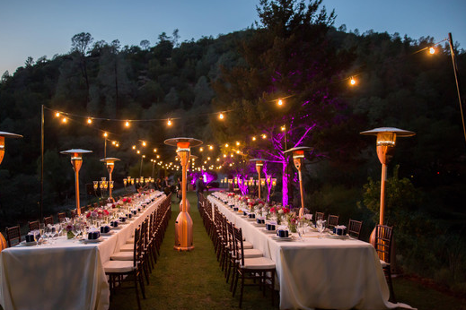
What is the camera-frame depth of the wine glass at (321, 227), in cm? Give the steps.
Edge pixels: (320, 219), (320, 237)
Real span across the view ≈ 28.4 cm
Apparent span = 237 - 219 = 18 px
Focal length ≈ 340 px
Distance = focal length · real span / apparent span = 340 · 28.4 / 18 = 536.4 cm
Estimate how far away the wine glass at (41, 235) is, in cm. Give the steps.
Edge pixels: (43, 226), (41, 244)
Real span across the view ≈ 24.7 cm
Apparent span = √((43 - 41)² + (244 - 226)²) = 18 px
Distance = focal length · real span / apparent span = 340 · 24.7 / 18 = 466.6 cm
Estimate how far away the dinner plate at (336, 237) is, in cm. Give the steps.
Edge pixels: (325, 236), (349, 237)
Real span across the view ≈ 35.1 cm
Apparent span = √((349 - 325)² + (237 - 236)²) = 24 px
Distance = focal length · real span / apparent span = 340 · 35.1 / 24 = 497.2 cm
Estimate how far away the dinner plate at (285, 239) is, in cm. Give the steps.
Edge pixels: (270, 236), (297, 238)
Real span across the view ≈ 36.6 cm
Apparent span = √((297 - 270)² + (238 - 236)²) = 27 px
Distance = focal length · real span / apparent span = 340 · 36.6 / 27 = 460.9 cm
